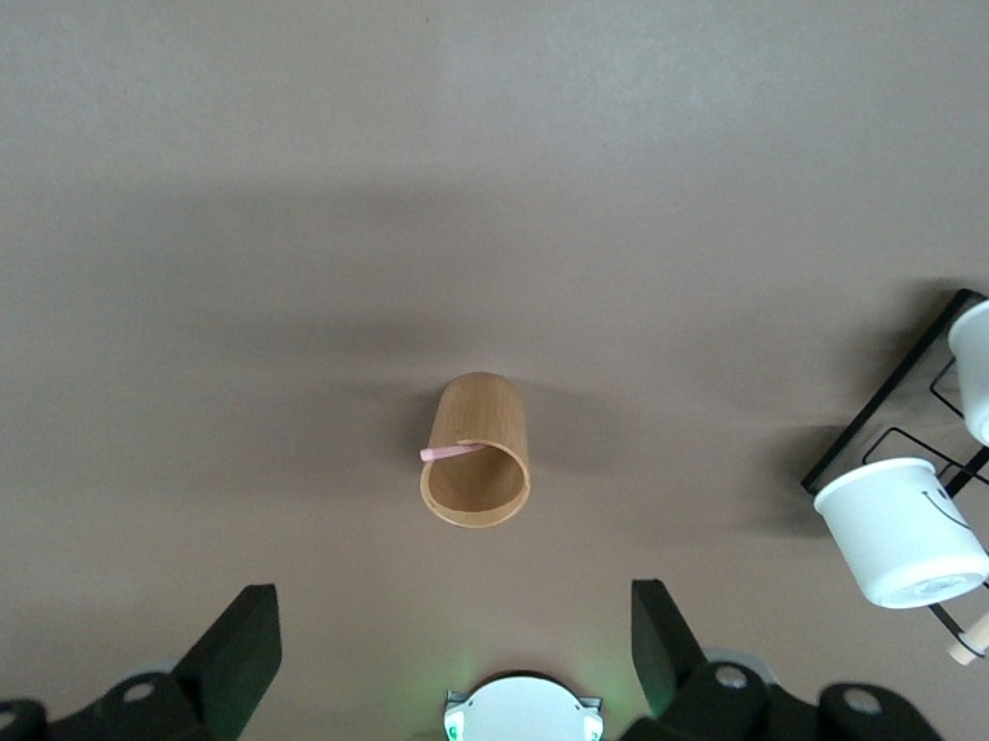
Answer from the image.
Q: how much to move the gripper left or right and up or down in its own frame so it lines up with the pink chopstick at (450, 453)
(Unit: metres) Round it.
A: left: 0.02 m / down: 0.03 m
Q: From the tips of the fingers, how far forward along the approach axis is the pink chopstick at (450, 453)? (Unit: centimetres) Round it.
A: approximately 27 cm
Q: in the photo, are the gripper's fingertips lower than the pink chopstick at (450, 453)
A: yes
